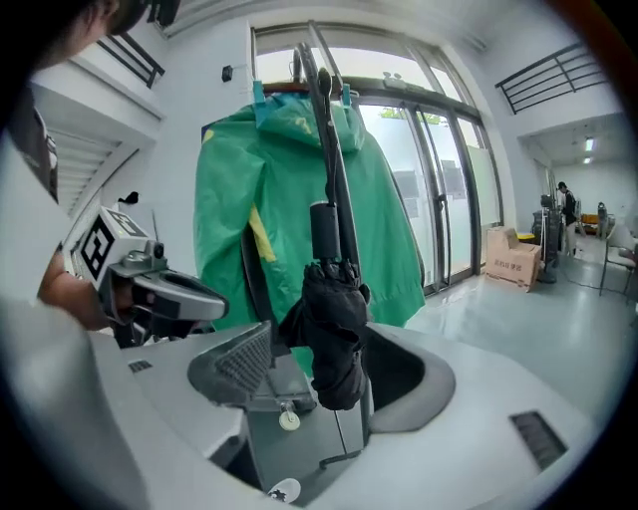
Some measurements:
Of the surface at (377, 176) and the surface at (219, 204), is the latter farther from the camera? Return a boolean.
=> false
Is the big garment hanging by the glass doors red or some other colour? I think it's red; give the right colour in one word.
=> Green
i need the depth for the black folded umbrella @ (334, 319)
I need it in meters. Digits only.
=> 0.150
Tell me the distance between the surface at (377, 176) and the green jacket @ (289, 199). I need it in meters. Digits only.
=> 0.236
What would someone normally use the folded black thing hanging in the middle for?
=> It is normally used to keep rain off the person holding it.
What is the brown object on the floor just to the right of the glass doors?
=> It is a cardboard box.
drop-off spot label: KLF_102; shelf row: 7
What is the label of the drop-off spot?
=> The drop-off spot is labelled KLF_102.
